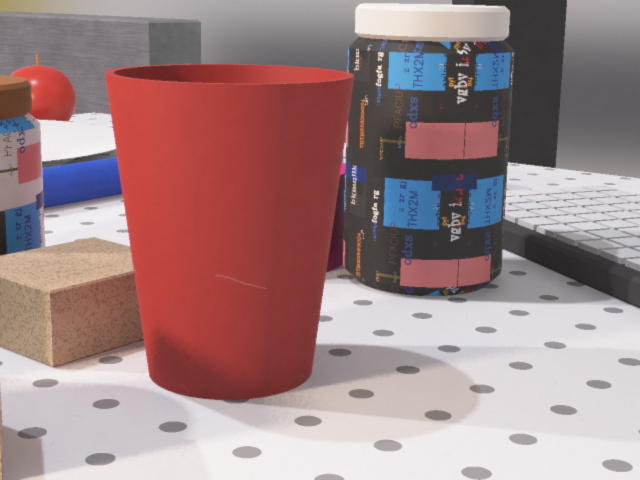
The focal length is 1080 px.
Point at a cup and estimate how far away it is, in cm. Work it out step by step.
Position in the image: (229, 217)
Opposite edges: (128, 232), (331, 232)
Apparent span = 331 - 128 = 203 px
Physical span ~ 7.0 cm
Depth = focal length * physical span / apparent span = 1080 * 7.0 / 203 = 37.2 cm
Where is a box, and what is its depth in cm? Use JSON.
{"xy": [68, 301], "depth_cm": 40.0}
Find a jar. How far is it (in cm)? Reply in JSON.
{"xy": [427, 147], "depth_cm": 48.1}
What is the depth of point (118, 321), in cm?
42.1
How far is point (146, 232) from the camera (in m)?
0.363
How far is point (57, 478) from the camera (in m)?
0.312
